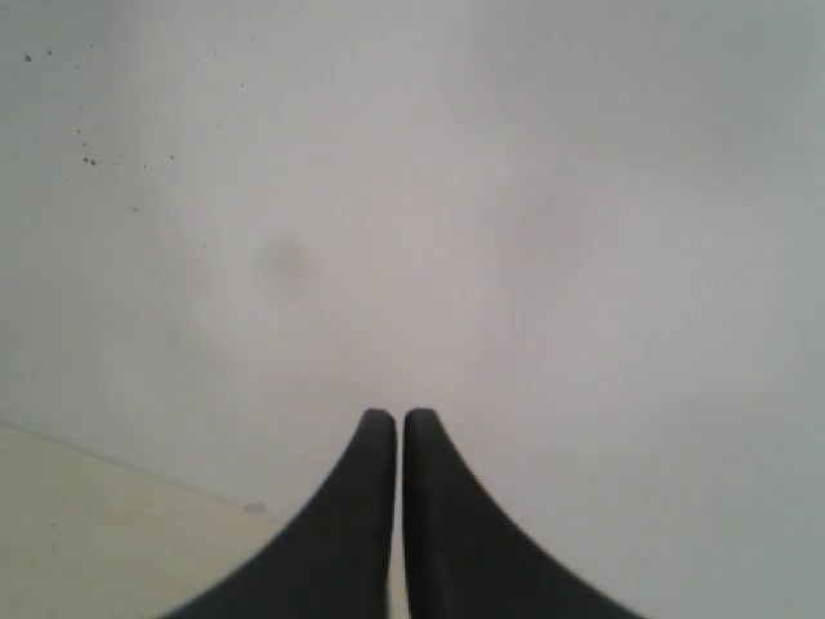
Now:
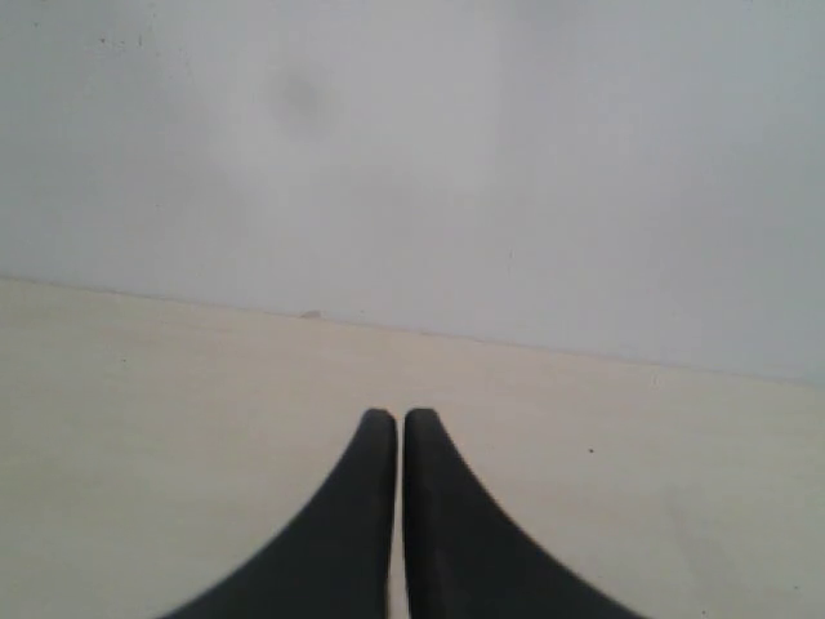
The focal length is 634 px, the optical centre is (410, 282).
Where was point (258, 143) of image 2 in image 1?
[250, 330]
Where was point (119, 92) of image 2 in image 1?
[134, 258]
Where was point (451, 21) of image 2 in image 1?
[449, 265]
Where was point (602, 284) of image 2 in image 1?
[552, 533]
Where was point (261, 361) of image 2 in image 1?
[194, 553]
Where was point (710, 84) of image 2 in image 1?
[667, 367]
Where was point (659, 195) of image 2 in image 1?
[614, 457]
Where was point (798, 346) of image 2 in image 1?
out of view
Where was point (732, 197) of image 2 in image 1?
[680, 474]
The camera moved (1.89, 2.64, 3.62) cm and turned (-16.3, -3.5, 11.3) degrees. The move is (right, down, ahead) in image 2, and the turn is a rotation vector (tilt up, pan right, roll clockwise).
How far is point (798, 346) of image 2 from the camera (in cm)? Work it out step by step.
In image 1: out of view, so can't triangulate
Depth ≈ 61.8 cm
